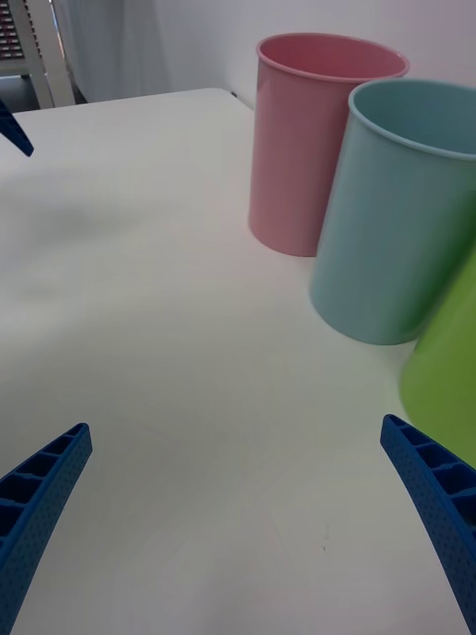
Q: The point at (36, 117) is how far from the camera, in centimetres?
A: 80 centimeters.
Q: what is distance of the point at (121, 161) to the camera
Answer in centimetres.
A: 70 centimeters.
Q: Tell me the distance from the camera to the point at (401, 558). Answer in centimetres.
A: 30 centimeters.
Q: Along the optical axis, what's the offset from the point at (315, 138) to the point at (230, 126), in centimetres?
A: 42 centimeters.
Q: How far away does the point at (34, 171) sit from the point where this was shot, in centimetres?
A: 66 centimeters.
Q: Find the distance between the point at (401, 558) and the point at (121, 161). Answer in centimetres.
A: 70 centimeters.
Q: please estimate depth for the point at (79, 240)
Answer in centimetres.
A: 54 centimeters.
